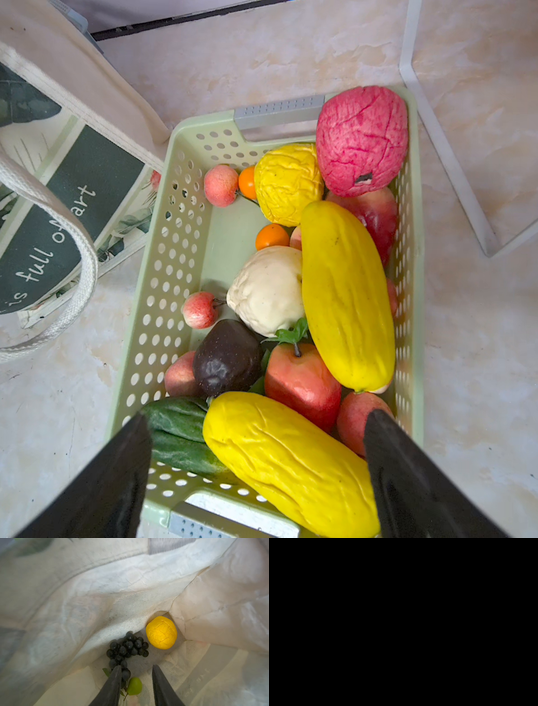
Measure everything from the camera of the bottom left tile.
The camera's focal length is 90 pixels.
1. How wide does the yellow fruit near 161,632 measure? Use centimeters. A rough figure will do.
Close to 7 centimeters.
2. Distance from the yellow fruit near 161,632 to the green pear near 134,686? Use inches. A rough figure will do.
Best guess: 5 inches.
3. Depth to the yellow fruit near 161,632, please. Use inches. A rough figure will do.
8 inches from the camera.
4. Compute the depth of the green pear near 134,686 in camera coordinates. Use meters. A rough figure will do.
It's 0.21 meters away.
